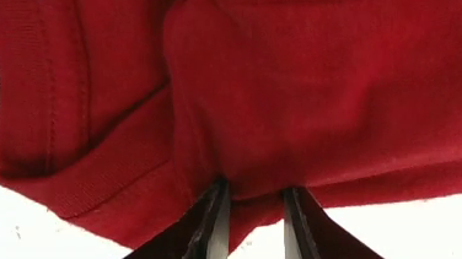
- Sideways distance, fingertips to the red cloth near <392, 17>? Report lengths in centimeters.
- Right by 3.4 centimeters
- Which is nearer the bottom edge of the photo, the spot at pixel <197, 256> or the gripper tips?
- The spot at pixel <197, 256>
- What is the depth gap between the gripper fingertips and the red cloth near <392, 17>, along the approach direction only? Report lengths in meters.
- 0.015 meters
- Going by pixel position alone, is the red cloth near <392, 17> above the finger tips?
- Yes
